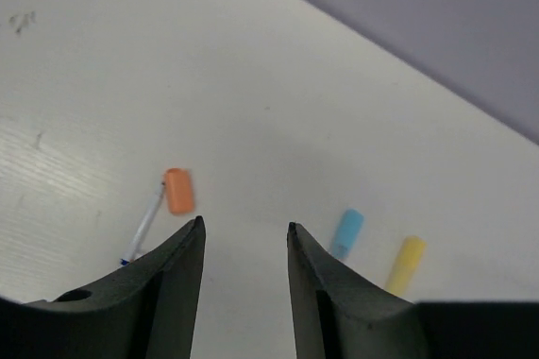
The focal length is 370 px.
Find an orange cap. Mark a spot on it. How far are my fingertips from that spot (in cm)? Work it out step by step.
Where the fingertips would meet: at (246, 229), depth ≈ 14.9 cm
Orange cap: at (177, 179), depth ≈ 35.4 cm
Forward = object depth - fingertip depth = 35.4 - 14.9 = 20.5 cm
Right of the fingertips ≈ -7.4 cm
Down from the fingertips ≈ -2.4 cm
Straight-line distance = √(forward² + right² + down²) = √(20.5² + (-7.4)² + (-2.4)²) = 21.9 cm
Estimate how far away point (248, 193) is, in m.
0.398
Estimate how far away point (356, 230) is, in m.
0.428
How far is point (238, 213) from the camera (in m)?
0.392
